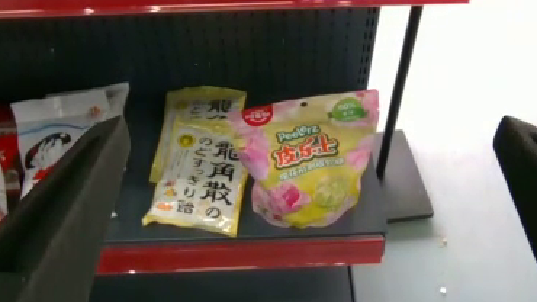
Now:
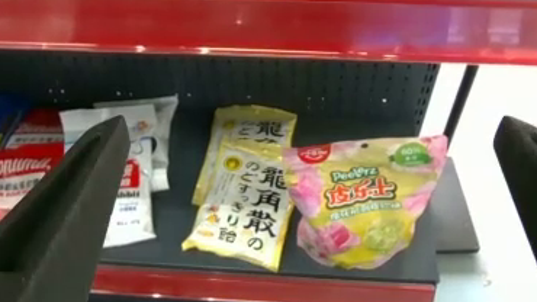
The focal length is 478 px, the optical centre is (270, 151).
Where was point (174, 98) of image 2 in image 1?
[126, 84]
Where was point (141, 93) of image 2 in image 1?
[92, 82]
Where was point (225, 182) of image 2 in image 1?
[180, 158]
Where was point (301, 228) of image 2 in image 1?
[254, 193]
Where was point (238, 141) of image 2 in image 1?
[191, 120]
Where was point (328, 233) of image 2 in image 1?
[279, 193]
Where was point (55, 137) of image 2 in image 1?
[8, 129]
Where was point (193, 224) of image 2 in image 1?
[152, 200]
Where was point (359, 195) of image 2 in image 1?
[304, 154]
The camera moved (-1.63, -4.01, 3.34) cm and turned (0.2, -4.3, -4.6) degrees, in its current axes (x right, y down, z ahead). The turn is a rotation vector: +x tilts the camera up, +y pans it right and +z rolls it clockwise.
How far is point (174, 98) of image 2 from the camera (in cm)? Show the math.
Same point in image 1: (126, 84)
Lens distortion: small
With the camera's turn undone = (126, 84) rotated by (-0.2, 4.3, 4.6) degrees = (170, 77)
Disparity in y = 77 - 98 = -21 px
Pixels from centre = 77 - 151 = -74 px
Depth = (focal length × move down - pixels from centre × move ahead) / disparity = (478 × (-4.01) - (-74) × 3.34) / (-21) = (-1916.78 - (-247.16)) / (-21) = -1669.62 / (-21) = 79.5 cm
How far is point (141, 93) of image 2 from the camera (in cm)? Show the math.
Same point in image 1: (92, 82)
Lens distortion: small
With the camera's turn undone = (92, 82) rotated by (-0.2, 4.3, 4.6) degrees = (138, 73)
Disparity in y = 73 - 93 = -20 px
Pixels from centre = 73 - 151 = -78 px
Depth = (focal length × move down - pixels from centre × move ahead) / disparity = (478 × (-4.01) - (-78) × 3.34) / (-20) = (-1916.78 - (-260.52)) / (-20) = -1656.26 / (-20) = 82.8 cm
